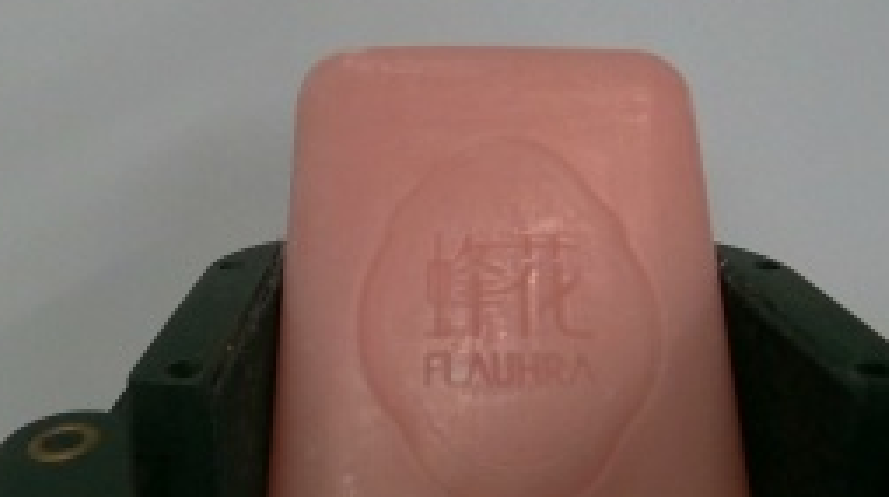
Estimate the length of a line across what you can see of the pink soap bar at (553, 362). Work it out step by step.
Physical span ~ 4.8 cm
Opposite edges: (281, 362), (726, 362)
Span in the image = 726 - 281 = 445 px
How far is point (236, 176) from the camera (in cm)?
14.8
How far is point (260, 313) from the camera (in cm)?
8.1
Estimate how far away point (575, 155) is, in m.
0.086
